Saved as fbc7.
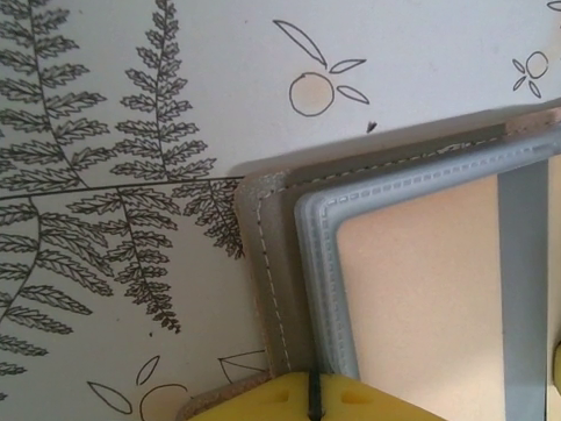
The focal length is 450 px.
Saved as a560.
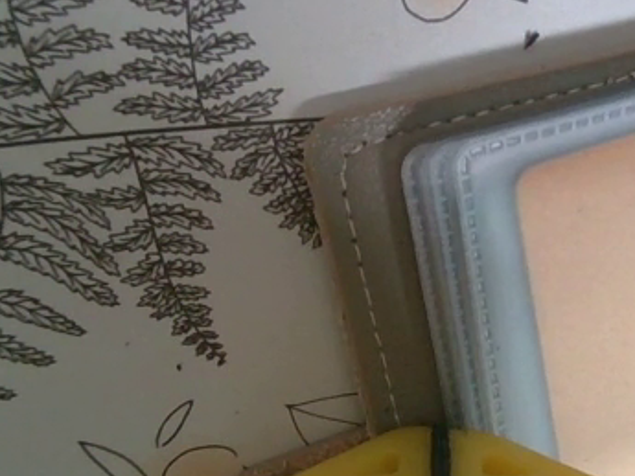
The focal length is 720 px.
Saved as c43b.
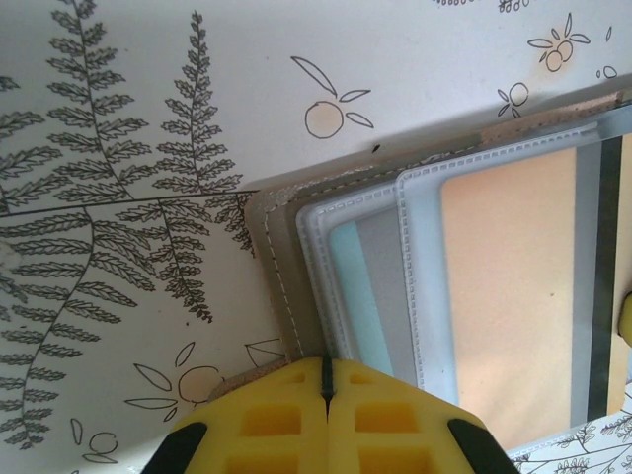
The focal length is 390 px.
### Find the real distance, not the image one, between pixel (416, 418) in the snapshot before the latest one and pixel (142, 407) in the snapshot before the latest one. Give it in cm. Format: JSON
{"value_cm": 3.3}

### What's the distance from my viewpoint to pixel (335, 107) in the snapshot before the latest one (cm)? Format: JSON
{"value_cm": 8.2}

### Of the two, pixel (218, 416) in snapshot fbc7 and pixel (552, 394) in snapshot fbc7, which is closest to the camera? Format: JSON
{"value": "pixel (218, 416) in snapshot fbc7"}

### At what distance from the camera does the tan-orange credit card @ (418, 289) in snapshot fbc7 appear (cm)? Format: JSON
{"value_cm": 8.8}

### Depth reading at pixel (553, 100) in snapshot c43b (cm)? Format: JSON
{"value_cm": 10.0}

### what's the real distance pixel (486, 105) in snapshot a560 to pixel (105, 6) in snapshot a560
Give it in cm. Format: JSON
{"value_cm": 4.3}

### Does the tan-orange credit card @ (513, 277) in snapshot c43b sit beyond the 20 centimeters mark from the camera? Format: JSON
{"value": false}

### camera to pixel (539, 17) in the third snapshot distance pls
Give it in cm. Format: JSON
{"value_cm": 9.2}

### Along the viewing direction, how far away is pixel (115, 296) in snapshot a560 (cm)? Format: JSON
{"value_cm": 8.5}

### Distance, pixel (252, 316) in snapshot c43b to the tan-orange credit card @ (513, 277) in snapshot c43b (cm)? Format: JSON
{"value_cm": 6.6}

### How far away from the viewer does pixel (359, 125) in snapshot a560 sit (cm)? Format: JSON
{"value_cm": 8.3}

